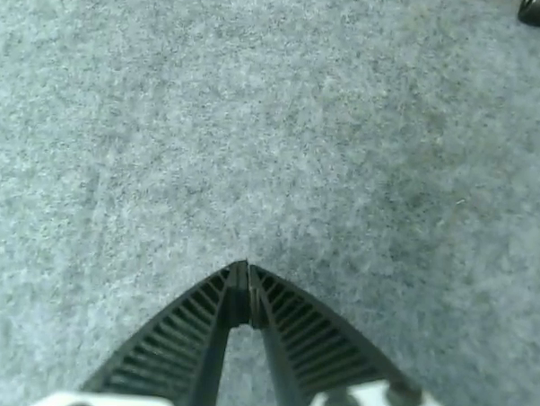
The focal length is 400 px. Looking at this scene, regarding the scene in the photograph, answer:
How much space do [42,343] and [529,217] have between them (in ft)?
0.643

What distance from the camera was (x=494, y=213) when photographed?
0.539 ft

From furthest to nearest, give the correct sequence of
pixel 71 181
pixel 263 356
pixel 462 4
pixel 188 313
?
1. pixel 462 4
2. pixel 71 181
3. pixel 263 356
4. pixel 188 313

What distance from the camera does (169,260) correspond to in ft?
0.528

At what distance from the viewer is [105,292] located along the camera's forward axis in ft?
0.517

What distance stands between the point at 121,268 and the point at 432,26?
0.580 feet

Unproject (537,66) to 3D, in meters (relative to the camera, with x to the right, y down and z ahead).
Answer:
(0.123, -0.063, 0.185)

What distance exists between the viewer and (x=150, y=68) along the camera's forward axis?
7.37 inches

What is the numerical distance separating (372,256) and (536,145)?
0.287ft

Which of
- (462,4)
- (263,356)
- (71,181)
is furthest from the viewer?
(462,4)

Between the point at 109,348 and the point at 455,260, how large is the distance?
13.6 cm

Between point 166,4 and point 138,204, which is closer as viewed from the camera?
point 138,204

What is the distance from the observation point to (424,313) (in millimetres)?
153

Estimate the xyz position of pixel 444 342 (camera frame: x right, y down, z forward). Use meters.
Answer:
(0.065, 0.052, 0.150)

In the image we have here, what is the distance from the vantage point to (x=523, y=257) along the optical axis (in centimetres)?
15.9

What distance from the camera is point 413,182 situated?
0.169 metres

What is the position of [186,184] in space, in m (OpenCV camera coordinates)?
(-0.035, -0.008, 0.171)

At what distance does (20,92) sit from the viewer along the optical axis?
18.5cm

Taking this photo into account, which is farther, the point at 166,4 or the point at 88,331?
the point at 166,4

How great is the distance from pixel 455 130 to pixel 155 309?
5.69 inches

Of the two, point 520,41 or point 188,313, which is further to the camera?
point 520,41

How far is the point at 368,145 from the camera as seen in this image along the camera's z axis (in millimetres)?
174

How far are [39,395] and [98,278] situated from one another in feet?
0.147
